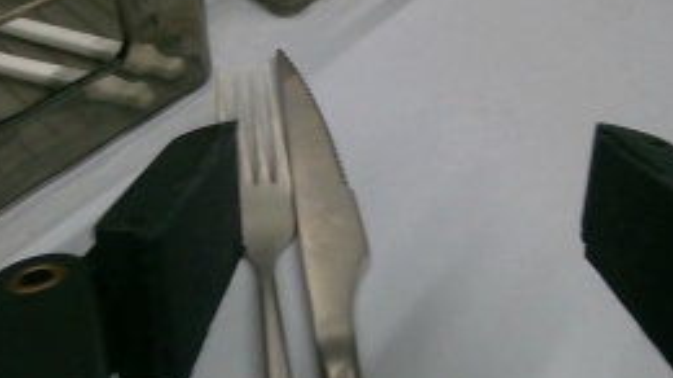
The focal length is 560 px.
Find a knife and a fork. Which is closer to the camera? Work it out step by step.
Knife: pixel (330, 216), depth: about 18.6 cm
Fork: pixel (244, 89), depth: about 22.0 cm
Comparison: 18.6 < 22.0
Answer: knife
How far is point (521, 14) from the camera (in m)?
0.269
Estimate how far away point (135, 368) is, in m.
0.072
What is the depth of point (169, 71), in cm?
20.0
